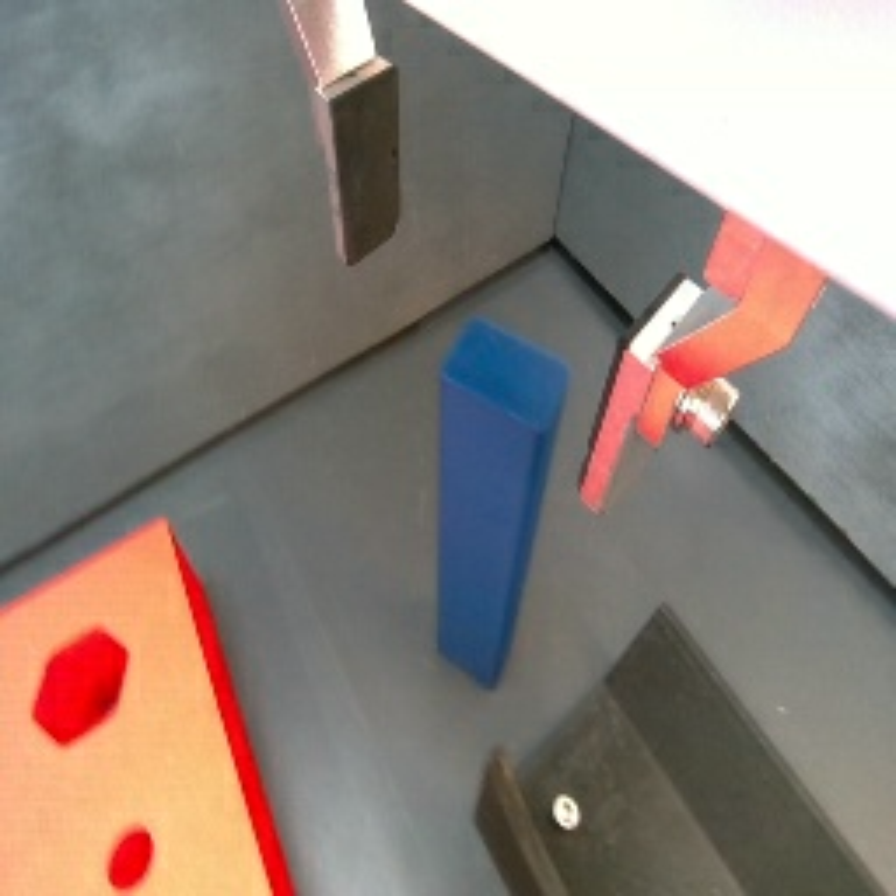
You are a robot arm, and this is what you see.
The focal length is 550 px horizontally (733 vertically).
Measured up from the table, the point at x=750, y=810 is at 0.9 in.
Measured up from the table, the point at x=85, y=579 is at 2.0 in.
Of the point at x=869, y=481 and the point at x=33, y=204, the point at x=33, y=204 is higher.
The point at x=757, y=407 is 0.8 in above the table.
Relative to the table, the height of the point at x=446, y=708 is 0.0 in.
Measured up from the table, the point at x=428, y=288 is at 0.6 in.
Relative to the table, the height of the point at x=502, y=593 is 3.0 in.
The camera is 10.3 in above the table.
